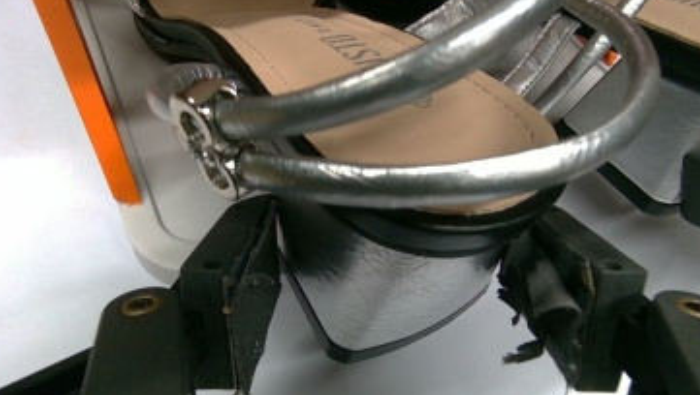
What is the depth value of the spot at pixel (377, 304)?
A) 8.2 centimetres
B) 4.4 centimetres
A
closer one? the spot at pixel (10, 347) / the spot at pixel (359, 146)
A) the spot at pixel (359, 146)
B) the spot at pixel (10, 347)
A
depth of the spot at pixel (350, 248)
A) 4.3 centimetres
B) 7.4 centimetres
C) 12.9 centimetres
D) 2.5 centimetres
B
Compute the depth of the spot at pixel (443, 107) in camera coordinates.
A) 16.3 centimetres
B) 4.0 centimetres
C) 8.1 centimetres
D) 32.8 centimetres
C
What's the straight distance from the spot at pixel (359, 146) over to the spot at pixel (350, 248)?
A) 3.5 centimetres
B) 1.8 centimetres
C) 12.9 centimetres
D) 6.7 centimetres
B
Looking at this photo, what's the depth of the spot at pixel (237, 53)?
A) 18.8 centimetres
B) 8.6 centimetres
C) 41.1 centimetres
B
